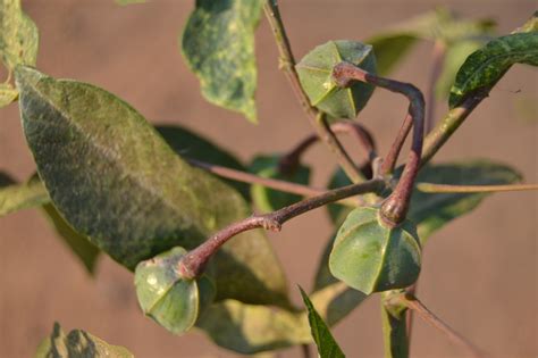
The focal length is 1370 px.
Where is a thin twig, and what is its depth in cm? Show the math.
Location: (269, 223)
Edges: (178, 268), (380, 180)
Size in pixels = √((380 − 178)² + (268 − 180)²) = 220 px
True size ≈ 4.1 cm
Depth = focal length × true size / size in pixels = 1370 × 4.1 / 220 = 25.5 cm
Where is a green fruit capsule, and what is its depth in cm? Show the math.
Location: (375, 252)
Edges: (335, 242), (419, 264)
Size in pixels = √((419 − 335)² + (264 − 242)²) = 87 px
True size ≈ 1.5 cm
Depth = focal length × true size / size in pixels = 1370 × 1.5 / 87 = 23.6 cm
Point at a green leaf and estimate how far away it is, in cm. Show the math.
Location: (136, 185)
Edges: (16, 78), (286, 301)
Size in pixels = √((286 − 16)² + (301 − 78)²) = 350 px
True size ≈ 7.0 cm
Depth = focal length × true size / size in pixels = 1370 × 7.0 / 350 = 27.4 cm
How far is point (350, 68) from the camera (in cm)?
25.2
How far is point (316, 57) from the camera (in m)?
0.256
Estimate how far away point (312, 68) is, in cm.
25.7
